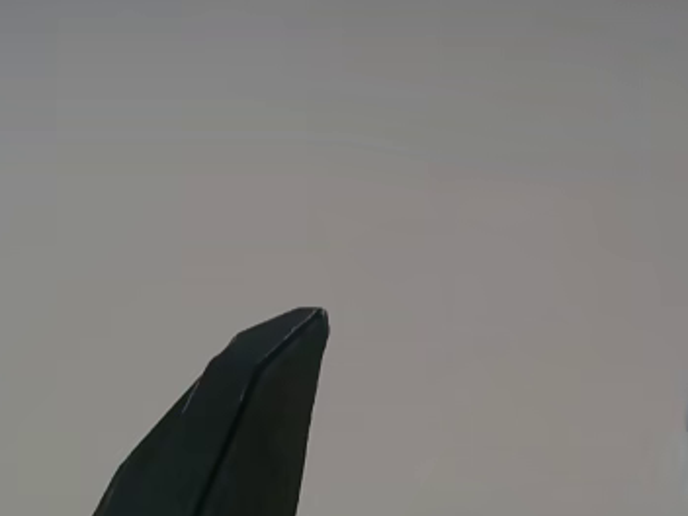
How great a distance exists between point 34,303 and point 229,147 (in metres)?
0.164

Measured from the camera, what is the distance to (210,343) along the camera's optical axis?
0.280m

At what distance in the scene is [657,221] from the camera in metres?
0.346

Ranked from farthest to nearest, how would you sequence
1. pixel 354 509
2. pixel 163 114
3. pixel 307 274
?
pixel 163 114, pixel 307 274, pixel 354 509

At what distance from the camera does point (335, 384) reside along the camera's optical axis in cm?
25.7

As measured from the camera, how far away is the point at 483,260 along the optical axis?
12.70 inches

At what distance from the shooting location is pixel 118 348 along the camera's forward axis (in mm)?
280

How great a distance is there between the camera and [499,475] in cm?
21.5

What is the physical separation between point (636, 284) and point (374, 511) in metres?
0.155

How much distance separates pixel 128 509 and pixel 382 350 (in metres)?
0.193

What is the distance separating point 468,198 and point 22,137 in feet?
0.869

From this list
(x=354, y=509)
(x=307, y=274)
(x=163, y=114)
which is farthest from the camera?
(x=163, y=114)

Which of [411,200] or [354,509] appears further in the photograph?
[411,200]

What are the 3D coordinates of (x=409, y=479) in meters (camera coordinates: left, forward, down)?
(-0.019, 0.216, 0.064)

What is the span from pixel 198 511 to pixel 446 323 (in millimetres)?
210

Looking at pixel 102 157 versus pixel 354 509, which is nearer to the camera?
pixel 354 509

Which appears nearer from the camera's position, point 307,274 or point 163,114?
point 307,274

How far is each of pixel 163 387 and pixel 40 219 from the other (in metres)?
0.151

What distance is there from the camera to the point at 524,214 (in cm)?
35.8

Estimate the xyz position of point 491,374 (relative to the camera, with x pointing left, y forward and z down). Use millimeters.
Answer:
(-51, 255, 40)

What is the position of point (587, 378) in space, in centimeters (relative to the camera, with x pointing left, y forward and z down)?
(-8.3, 25.0, 4.1)

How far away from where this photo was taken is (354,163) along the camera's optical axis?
41.8 cm

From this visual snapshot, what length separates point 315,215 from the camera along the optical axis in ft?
1.195
